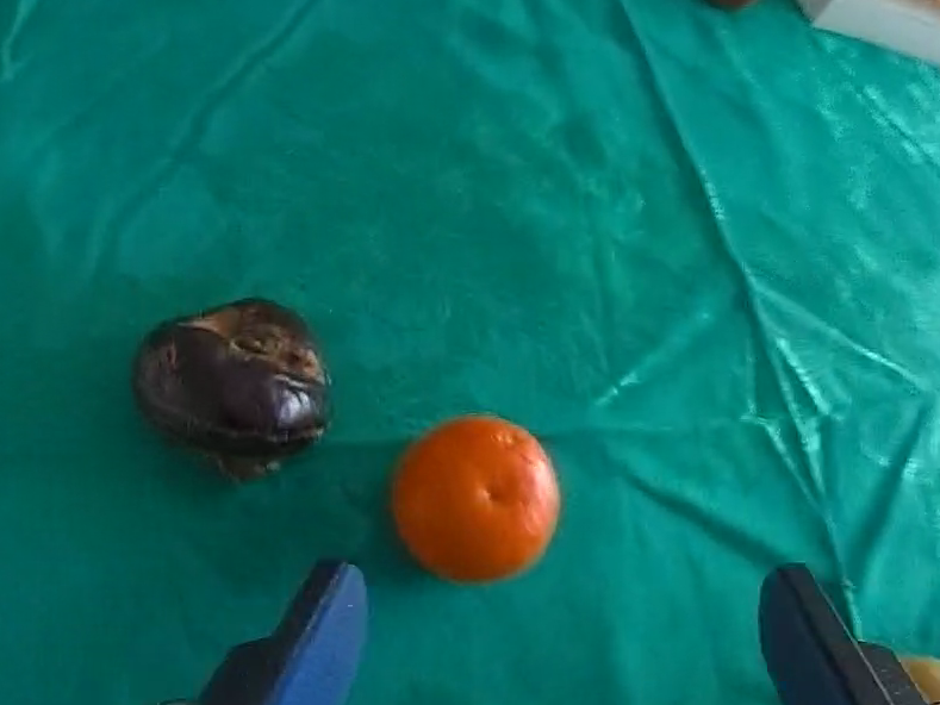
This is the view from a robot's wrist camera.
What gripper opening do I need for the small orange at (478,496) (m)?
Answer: approximately 0.031 m
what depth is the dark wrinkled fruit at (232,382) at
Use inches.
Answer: approximately 4.9 in
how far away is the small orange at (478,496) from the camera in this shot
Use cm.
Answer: approximately 13.2 cm
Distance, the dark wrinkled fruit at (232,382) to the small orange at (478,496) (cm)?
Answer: approximately 4.9 cm
